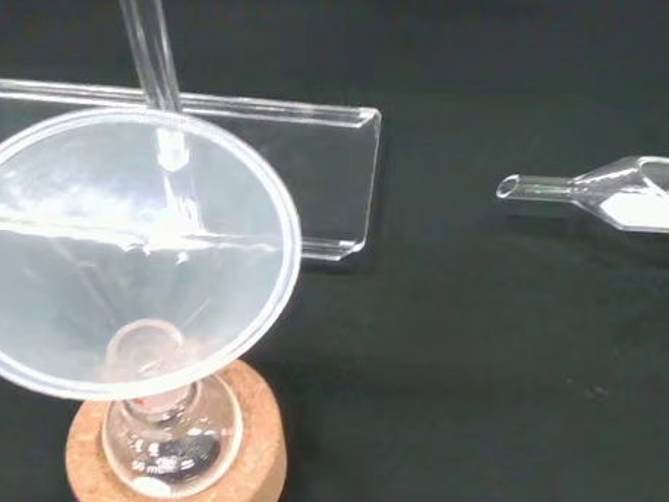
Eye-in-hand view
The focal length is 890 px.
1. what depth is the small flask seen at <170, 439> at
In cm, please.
32.5 cm
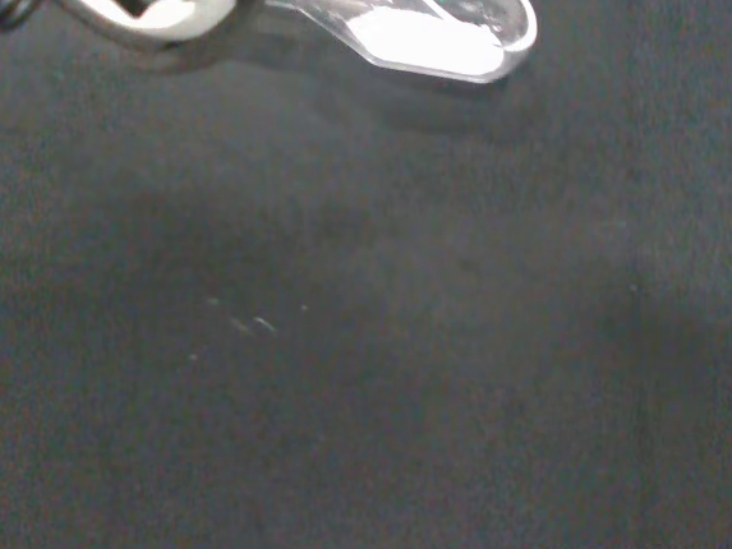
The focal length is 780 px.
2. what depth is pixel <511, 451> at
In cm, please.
18.9 cm
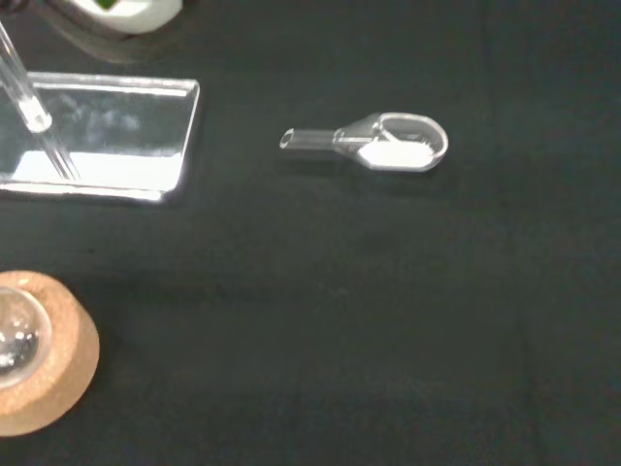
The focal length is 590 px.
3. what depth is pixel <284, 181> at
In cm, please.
38.3 cm
